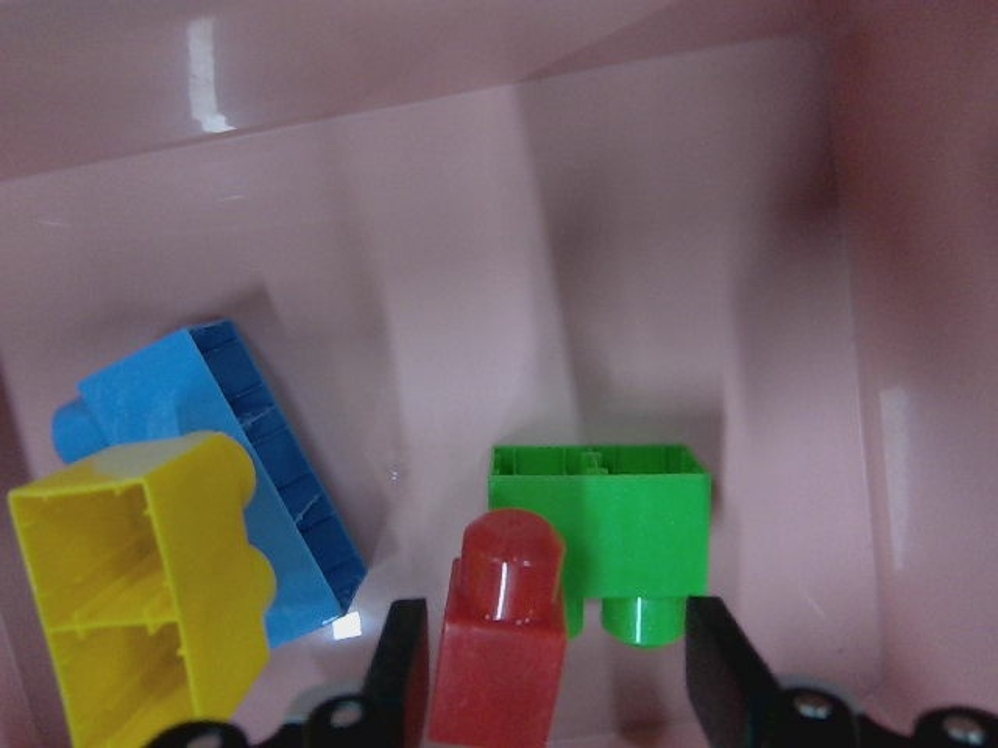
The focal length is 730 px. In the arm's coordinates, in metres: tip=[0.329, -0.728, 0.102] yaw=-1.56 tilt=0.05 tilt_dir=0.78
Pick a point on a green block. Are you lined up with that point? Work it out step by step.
Green block: at (629, 507)
Spot straight below the gripper: (552, 593)
Gap right in the picture ~ 0.025 m
Gap up in the picture ~ 0.012 m
Picture right, in the arm's axes = (cos(yaw), sin(yaw)) = (cos(-1.56), sin(-1.56)) = (0.011, -1.000)
Picture up, in the arm's axes = (-sin(yaw), cos(yaw)) = (1.000, 0.011)
Move = gap right * picture right + gap up * picture up = 0.025 * (0.011, -1.000) + 0.012 * (1.000, 0.011) = (0.012, -0.025) m
New position = tip + move = (0.329, -0.728) + (0.012, -0.025) = (0.341, -0.753) m
Distance to move = sqrt(0.012**2 + (-0.025)**2) = 0.028 m
Lined up (within 0.02 m)? 0.028 >= 0.02, so no
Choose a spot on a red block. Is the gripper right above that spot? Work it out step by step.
Red block: at (501, 658)
Spot straight below the gripper: (552, 593)
Gap right in the picture ~ -0.013 m
Gap up in the picture ~ -0.015 m
Picture right, in the arm's axes = (cos(yaw), sin(yaw)) = (cos(-1.56), sin(-1.56)) = (0.011, -1.000)
Picture up, in the arm's axes = (-sin(yaw), cos(yaw)) = (1.000, 0.011)
Move = gap right * picture right + gap up * picture up = -0.013 * (0.011, -1.000) + (-0.015) * (1.000, 0.011) = (-0.015, 0.013) m
New position = tip + move = (0.329, -0.728) + (-0.015, 0.013) = (0.314, -0.715) m
Distance to move = sqrt((-0.015)**2 + 0.013**2) = 0.01985 m
Lined up (within 0.02 m)? 0.01985 < 0.02, so yes
